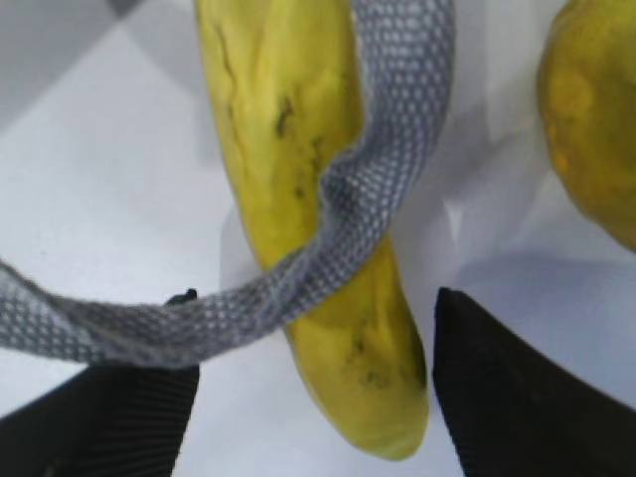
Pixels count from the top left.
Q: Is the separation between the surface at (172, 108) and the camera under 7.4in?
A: Yes.
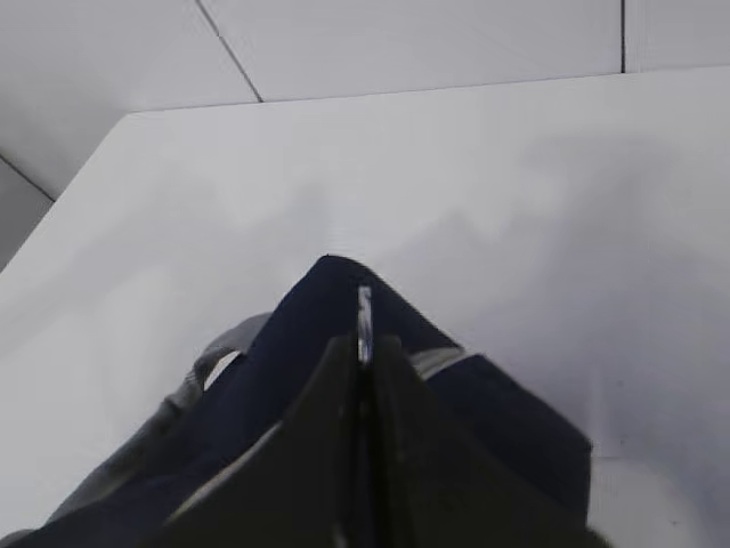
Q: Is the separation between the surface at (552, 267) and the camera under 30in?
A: Yes.
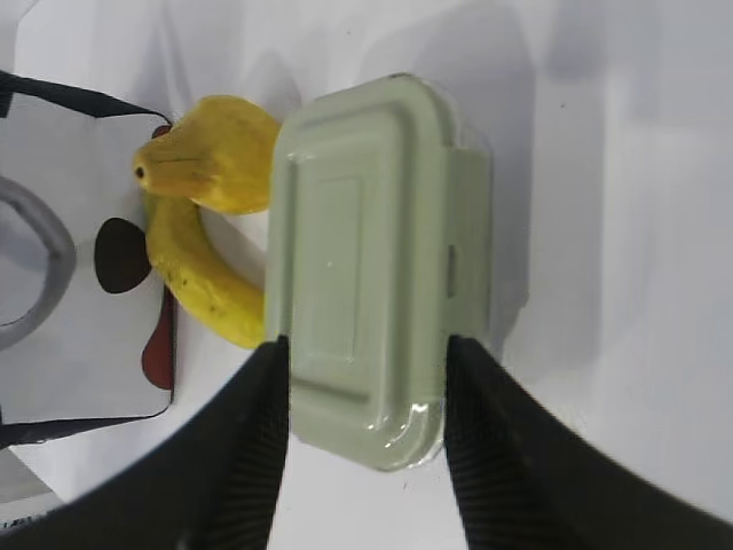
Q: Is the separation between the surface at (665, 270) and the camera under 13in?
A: Yes.
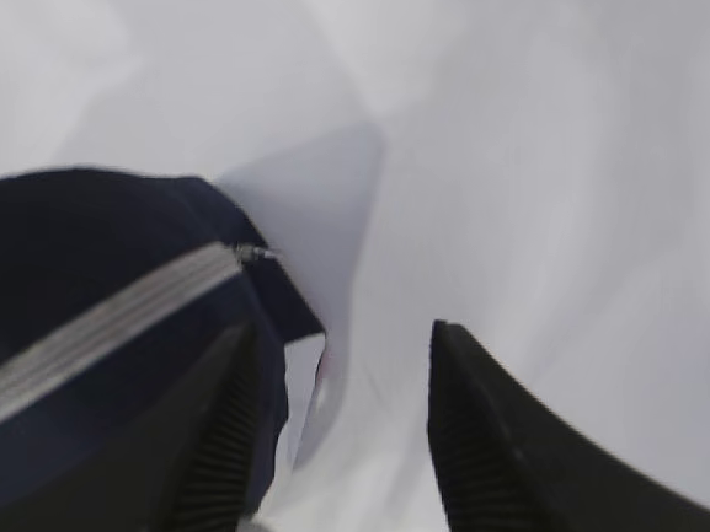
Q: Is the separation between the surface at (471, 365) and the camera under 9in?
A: Yes.
